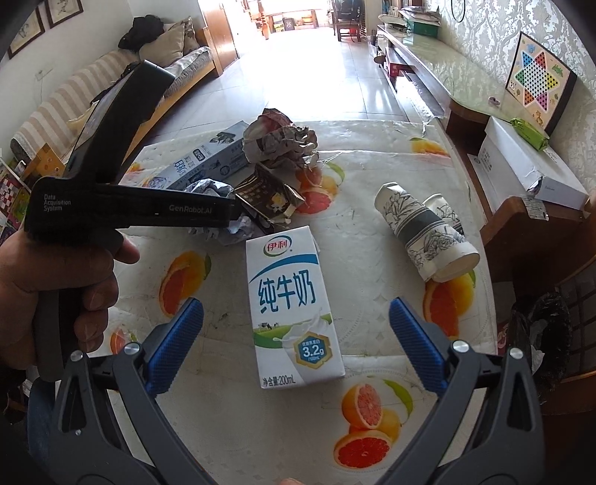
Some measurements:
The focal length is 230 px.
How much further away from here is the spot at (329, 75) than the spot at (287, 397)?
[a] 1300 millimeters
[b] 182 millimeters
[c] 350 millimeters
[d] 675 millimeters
a
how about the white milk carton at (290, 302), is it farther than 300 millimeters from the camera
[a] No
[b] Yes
a
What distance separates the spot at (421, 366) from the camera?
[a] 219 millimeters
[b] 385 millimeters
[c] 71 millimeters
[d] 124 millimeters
c
